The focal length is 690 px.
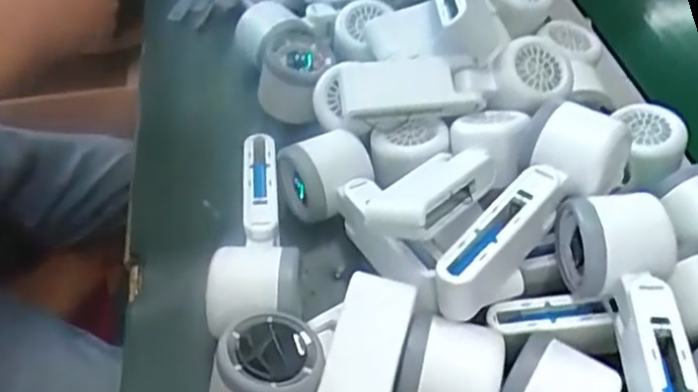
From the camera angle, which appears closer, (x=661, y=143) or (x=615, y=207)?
(x=615, y=207)

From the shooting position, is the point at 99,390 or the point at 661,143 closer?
the point at 661,143

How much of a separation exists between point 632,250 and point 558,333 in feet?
0.210

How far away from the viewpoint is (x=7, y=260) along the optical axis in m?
0.807

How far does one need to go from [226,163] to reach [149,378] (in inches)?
15.64

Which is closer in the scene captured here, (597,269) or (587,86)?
(597,269)

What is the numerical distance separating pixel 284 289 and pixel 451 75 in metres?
0.203

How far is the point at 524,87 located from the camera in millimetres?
498

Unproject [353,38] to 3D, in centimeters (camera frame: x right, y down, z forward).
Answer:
(0.4, -13.6, 59.9)

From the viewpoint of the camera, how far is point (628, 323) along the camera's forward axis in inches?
14.93

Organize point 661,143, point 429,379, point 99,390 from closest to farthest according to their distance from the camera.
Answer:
1. point 429,379
2. point 661,143
3. point 99,390

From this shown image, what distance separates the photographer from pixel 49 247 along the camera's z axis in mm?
838

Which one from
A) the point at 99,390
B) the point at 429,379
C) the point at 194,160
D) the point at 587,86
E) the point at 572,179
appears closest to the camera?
the point at 429,379

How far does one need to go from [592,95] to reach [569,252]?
0.168m

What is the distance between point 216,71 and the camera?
2.168ft

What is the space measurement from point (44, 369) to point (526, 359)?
0.448m

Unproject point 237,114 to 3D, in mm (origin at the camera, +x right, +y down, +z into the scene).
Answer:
(-116, -85, 721)

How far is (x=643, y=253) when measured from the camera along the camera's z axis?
0.397 meters

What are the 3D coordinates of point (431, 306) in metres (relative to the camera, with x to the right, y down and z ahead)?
(0.048, 0.065, 0.404)

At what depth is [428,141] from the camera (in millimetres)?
497

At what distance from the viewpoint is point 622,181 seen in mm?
467

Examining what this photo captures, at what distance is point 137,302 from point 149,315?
12 mm

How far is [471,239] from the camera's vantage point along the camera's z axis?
1.291ft
